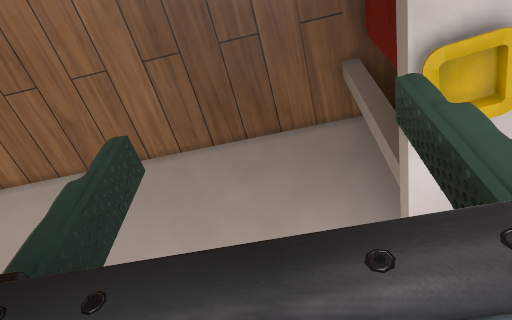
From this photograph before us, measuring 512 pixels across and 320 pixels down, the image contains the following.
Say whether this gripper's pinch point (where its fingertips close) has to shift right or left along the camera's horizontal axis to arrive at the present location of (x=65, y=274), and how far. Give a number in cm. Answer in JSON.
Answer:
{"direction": "left", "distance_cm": 4.0}

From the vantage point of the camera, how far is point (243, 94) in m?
1.337

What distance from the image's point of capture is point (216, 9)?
117.1 cm

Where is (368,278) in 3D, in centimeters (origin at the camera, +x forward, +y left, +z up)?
(5.6, -1.7, -1.8)

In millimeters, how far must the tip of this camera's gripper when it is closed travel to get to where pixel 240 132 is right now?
1282

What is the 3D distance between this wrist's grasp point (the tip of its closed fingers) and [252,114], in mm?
1242

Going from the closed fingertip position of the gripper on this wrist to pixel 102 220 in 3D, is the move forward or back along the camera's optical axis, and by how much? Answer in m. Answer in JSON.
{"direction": "back", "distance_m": 0.029}

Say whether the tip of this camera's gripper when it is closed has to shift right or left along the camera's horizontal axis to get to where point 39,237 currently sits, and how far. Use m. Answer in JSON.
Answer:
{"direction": "left", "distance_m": 0.065}

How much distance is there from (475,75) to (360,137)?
0.761 m

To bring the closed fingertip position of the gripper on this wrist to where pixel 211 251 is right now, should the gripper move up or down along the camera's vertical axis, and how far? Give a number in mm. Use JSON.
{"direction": "down", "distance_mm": 31}

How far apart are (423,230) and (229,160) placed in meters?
1.292

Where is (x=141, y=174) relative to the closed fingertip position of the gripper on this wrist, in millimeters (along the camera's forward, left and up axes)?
(8, 52, -20)

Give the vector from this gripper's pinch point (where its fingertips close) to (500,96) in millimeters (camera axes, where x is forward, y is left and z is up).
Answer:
(354, -342, 76)

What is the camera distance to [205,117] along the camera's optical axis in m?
1.393

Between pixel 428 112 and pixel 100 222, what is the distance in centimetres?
11.4

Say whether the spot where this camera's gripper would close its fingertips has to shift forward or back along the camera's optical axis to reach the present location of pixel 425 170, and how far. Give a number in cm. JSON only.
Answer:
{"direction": "forward", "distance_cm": 45.2}

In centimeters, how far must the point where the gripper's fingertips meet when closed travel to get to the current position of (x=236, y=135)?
129.0

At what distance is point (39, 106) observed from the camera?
54.01 inches

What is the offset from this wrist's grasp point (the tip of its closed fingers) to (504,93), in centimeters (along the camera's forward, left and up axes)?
(34.4, -34.0, 7.8)

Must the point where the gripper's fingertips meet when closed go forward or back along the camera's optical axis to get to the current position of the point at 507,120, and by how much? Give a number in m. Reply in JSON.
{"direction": "forward", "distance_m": 0.398}
